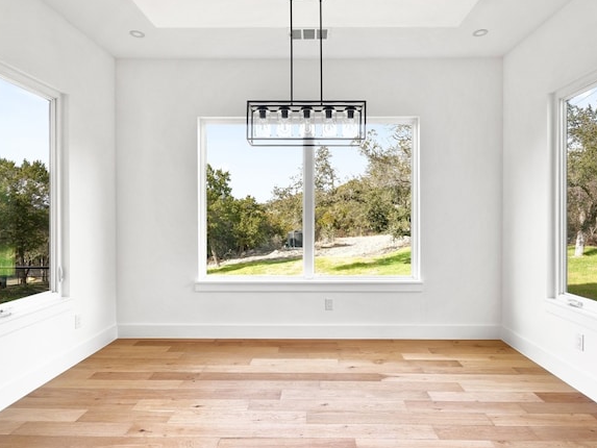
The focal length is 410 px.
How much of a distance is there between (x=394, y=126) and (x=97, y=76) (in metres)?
2.77

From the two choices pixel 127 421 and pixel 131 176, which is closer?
pixel 127 421

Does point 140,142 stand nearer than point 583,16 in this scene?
No

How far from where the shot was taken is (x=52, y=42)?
10.1ft

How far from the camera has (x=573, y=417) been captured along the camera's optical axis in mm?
2400

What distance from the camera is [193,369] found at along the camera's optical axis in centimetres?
323

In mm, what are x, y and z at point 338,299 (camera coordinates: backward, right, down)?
(-3935, 384, 729)

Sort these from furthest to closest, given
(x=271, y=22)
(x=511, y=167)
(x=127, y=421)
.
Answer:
1. (x=511, y=167)
2. (x=271, y=22)
3. (x=127, y=421)

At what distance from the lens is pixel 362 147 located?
404 cm

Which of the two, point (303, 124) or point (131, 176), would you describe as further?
point (131, 176)

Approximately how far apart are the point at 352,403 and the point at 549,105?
2665 millimetres

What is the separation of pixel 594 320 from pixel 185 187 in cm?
346

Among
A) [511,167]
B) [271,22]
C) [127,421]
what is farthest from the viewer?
[511,167]

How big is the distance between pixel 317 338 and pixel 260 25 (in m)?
2.77

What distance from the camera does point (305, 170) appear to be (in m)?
4.05

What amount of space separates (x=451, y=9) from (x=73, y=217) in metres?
3.24

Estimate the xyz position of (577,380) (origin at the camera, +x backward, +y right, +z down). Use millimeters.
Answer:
(-2768, 1931, 1084)

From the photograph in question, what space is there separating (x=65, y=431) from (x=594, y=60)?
13.0 feet

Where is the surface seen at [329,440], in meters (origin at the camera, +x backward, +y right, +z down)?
(-2.20, 0.17, 1.16)

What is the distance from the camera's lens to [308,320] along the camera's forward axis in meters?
3.97

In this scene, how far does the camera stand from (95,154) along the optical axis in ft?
11.9

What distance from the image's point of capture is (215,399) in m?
2.70

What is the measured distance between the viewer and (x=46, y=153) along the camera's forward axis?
10.4 feet
